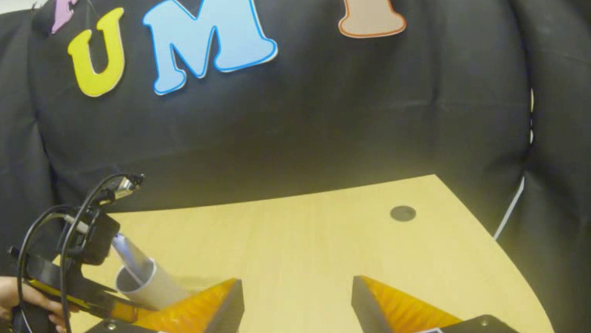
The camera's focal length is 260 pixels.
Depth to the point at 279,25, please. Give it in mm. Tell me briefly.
That's 450 mm.
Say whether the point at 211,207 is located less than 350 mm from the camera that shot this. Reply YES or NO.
NO
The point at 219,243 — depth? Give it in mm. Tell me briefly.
493 mm.
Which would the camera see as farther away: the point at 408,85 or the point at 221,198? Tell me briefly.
The more distant is the point at 221,198.
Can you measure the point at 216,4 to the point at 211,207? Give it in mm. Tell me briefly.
609 mm
